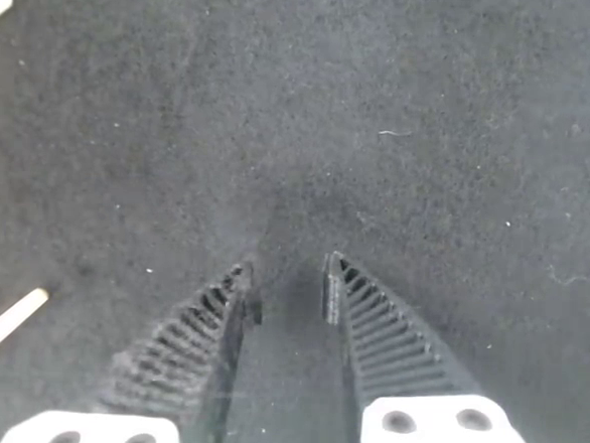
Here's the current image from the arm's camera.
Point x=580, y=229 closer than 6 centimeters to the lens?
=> no
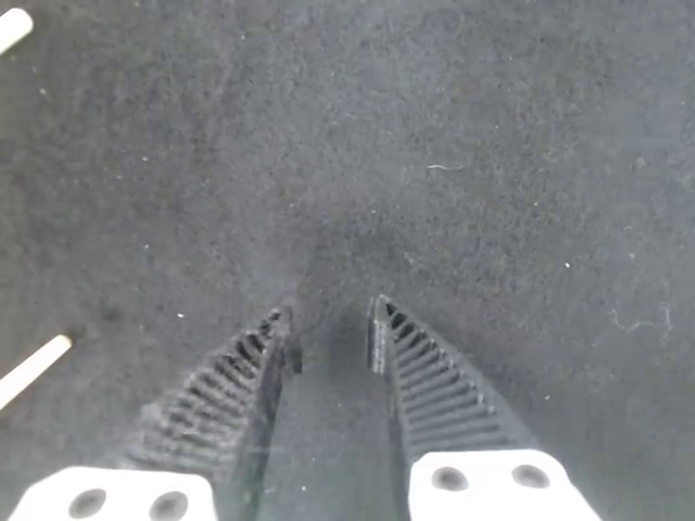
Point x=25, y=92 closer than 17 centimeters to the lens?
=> yes
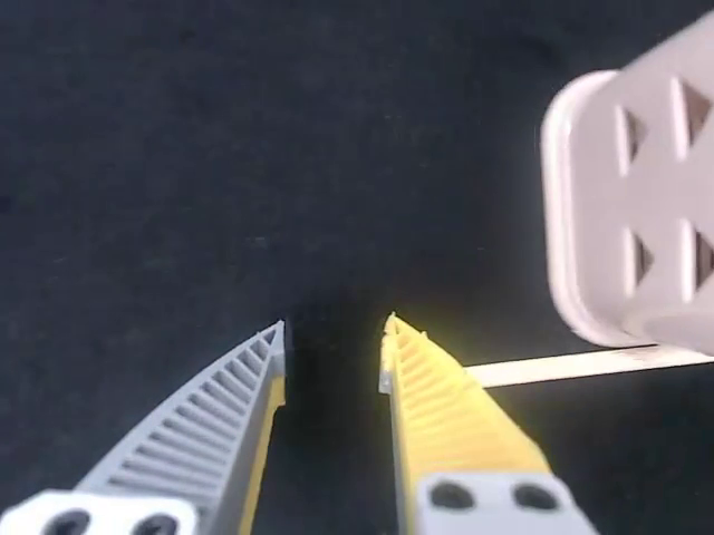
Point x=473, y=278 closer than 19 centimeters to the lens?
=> yes
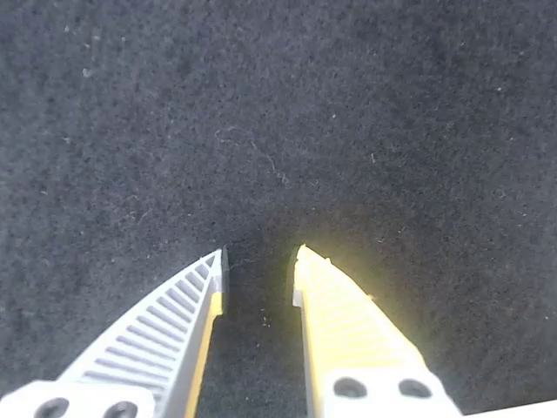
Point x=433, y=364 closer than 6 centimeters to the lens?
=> no
